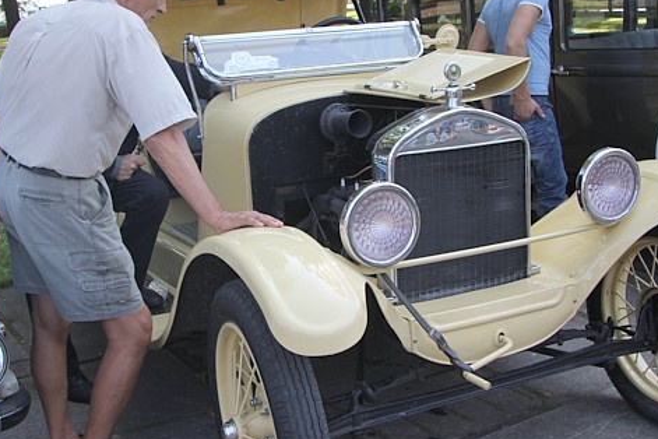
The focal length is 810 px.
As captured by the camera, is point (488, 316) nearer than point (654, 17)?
Yes

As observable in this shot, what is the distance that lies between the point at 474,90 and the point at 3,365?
1918 mm

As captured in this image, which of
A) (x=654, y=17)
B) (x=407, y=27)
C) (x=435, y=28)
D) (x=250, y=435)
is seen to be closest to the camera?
(x=250, y=435)

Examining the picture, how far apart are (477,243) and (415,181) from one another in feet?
1.28

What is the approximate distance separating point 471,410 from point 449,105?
143cm

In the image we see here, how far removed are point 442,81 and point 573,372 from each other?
5.63 ft

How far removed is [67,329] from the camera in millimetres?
3117

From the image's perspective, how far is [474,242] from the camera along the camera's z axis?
311 cm

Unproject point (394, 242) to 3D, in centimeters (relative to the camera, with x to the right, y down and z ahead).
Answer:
(22, 8, 275)

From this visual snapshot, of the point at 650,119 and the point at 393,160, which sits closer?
the point at 393,160

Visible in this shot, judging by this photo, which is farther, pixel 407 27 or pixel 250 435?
pixel 407 27

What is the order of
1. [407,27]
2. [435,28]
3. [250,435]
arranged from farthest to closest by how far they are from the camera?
[435,28] → [407,27] → [250,435]

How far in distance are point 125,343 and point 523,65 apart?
5.90ft

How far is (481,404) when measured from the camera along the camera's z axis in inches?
143

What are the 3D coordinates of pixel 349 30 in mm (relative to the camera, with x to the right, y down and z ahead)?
(104, -945, 4040)

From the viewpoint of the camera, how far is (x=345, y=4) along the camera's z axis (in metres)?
5.89

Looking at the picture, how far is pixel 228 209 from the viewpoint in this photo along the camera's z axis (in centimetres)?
344

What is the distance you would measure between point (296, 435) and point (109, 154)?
1178mm

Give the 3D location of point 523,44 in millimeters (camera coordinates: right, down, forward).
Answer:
(1129, -1022, 4760)

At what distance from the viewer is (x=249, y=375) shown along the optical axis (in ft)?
9.07

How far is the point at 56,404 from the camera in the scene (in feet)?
10.1

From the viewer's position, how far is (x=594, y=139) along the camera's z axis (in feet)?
19.1

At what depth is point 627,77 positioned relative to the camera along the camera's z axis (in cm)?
551
